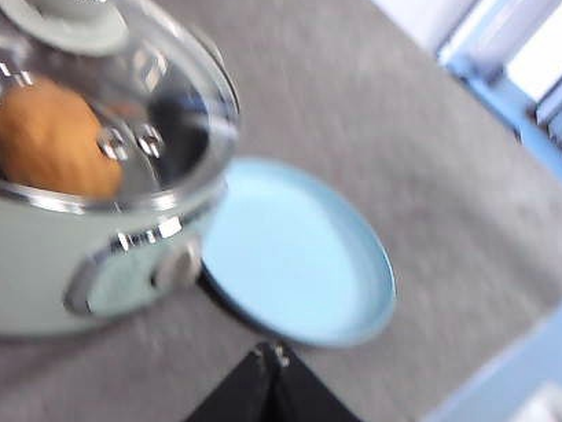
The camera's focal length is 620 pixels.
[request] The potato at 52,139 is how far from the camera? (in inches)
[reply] The potato at 52,139 sits about 14.3 in away.
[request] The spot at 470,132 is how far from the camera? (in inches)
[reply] The spot at 470,132 sits about 36.9 in away.
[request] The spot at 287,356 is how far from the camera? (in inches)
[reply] The spot at 287,356 sits about 4.8 in away.
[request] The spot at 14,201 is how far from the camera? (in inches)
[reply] The spot at 14,201 sits about 11.0 in away.
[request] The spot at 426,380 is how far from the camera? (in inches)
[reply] The spot at 426,380 sits about 20.8 in away.
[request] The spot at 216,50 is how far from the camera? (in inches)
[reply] The spot at 216,50 sits about 29.3 in away.
